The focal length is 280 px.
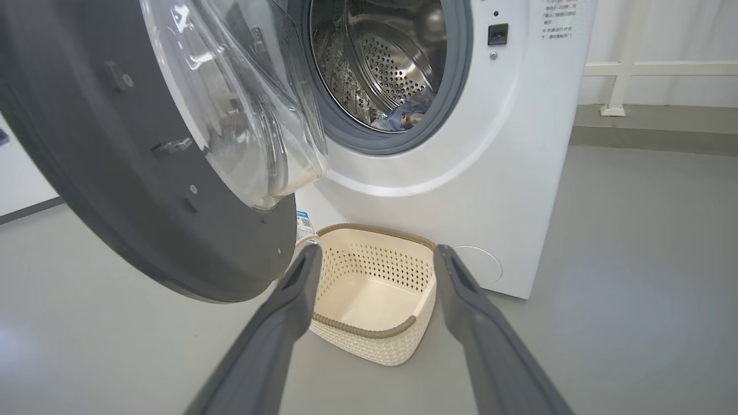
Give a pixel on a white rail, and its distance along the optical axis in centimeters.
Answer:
(622, 70), 79.3 centimeters

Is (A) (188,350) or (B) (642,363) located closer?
(B) (642,363)

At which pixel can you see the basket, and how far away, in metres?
(369, 346), 0.389 metres

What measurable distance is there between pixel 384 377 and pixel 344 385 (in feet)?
0.21

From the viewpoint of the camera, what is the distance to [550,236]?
620mm

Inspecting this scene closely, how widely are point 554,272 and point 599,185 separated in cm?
37.0

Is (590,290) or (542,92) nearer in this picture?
(542,92)

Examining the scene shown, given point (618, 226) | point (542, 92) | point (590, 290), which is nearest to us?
point (542, 92)

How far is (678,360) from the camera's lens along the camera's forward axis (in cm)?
37.9

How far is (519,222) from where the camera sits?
0.41 m

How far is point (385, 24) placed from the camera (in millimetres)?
645

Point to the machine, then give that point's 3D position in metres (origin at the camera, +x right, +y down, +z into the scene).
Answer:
(518, 173), at (0.199, -0.043, 0.369)

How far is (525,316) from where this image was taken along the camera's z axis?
0.48m

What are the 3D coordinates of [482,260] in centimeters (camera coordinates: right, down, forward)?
(19.8, 9.4, 48.4)

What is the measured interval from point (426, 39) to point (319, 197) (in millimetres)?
441

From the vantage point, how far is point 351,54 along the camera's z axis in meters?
0.69

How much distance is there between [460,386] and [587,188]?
0.64m

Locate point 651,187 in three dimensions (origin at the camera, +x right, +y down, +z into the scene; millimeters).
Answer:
(734, -49, 699)

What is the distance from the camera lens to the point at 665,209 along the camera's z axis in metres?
0.63

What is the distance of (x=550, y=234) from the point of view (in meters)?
0.62

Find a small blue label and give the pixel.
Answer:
(303,221)
